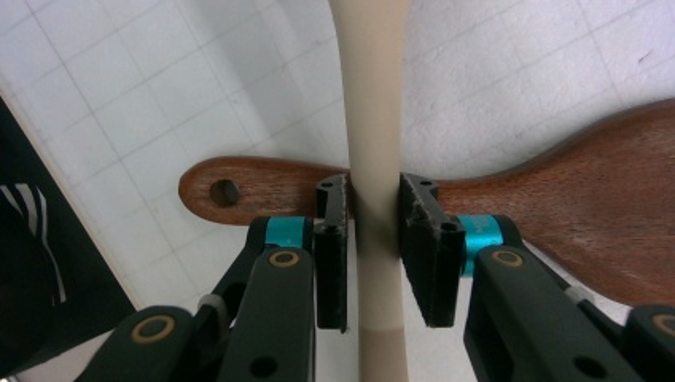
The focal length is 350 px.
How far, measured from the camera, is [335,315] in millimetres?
73

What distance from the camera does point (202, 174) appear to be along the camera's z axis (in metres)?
0.115

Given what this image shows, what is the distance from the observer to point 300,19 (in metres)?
0.118

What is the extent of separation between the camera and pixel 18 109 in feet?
0.424

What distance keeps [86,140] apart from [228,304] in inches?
4.23

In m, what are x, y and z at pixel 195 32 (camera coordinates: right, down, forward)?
(-0.050, -0.055, 0.121)

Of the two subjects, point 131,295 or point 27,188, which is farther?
point 27,188

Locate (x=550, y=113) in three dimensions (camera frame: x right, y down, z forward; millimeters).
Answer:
(73, -26, 119)

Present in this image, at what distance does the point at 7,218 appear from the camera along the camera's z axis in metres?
0.239

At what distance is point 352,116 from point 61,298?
0.310m

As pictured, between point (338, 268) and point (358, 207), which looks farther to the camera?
point (358, 207)

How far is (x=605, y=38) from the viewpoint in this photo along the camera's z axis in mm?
114

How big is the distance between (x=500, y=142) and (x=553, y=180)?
2.1 centimetres

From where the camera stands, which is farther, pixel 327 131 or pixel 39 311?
pixel 39 311

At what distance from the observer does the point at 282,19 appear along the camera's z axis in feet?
0.389

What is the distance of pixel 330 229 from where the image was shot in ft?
0.229

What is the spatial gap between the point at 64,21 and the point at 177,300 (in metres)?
0.110

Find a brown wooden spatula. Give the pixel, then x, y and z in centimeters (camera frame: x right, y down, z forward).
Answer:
[588,207], at (8.0, 0.6, 10.9)
